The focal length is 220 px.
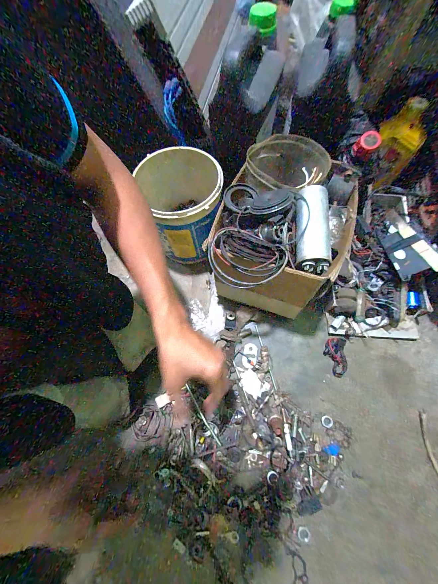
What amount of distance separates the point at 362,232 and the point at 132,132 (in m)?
0.53

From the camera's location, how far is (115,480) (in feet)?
1.31

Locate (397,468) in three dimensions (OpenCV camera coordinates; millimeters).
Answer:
(333, 330, 409)

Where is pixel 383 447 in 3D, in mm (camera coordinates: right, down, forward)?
(317, 300, 422)

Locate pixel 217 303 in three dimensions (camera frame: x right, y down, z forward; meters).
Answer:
(-0.003, 0.029, 0.543)

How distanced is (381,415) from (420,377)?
0.13m

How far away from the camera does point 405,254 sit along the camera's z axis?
44.4 cm

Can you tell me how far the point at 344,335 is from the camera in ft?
1.59

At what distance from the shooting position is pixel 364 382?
1.511 ft

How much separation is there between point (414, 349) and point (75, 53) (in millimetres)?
846

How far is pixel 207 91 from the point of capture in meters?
0.42

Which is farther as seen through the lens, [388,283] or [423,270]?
[388,283]

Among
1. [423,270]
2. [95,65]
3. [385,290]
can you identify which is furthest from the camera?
[385,290]

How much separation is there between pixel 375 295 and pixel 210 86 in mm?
528

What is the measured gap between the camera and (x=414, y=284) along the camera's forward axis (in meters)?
0.45

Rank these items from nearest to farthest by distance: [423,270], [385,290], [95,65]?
[95,65], [423,270], [385,290]

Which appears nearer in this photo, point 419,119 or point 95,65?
point 95,65

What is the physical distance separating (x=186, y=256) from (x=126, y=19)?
16.17 inches

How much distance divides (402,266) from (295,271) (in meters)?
0.28

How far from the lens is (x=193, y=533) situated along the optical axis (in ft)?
1.28

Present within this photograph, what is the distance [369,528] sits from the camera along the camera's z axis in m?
0.39

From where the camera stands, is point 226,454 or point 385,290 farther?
point 385,290

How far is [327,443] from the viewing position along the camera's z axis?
427 millimetres
